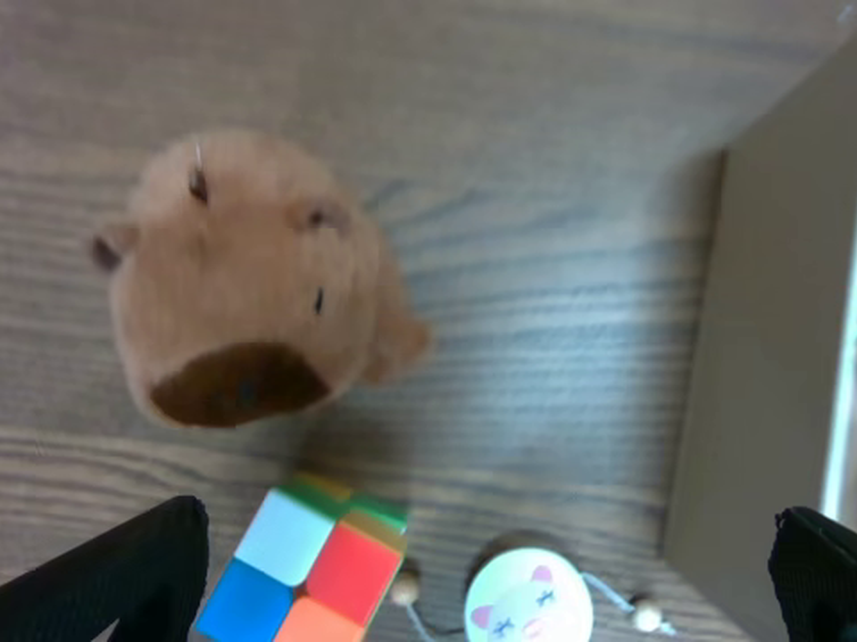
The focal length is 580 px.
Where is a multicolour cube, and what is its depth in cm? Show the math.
Location: (320, 553)
Opposite edges: (243, 539), (375, 610)
Size in the image = sqrt((375 - 243)**2 + (610 - 539)**2) = 150 px
Physical size ~ 4.8 cm
Distance = focal length * physical size / size in the image = 580 * 4.8 / 150 = 18.6 cm
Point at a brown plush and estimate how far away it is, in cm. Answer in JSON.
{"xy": [265, 318], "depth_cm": 14.1}
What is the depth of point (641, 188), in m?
0.258
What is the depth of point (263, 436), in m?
0.237
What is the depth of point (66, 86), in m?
0.250
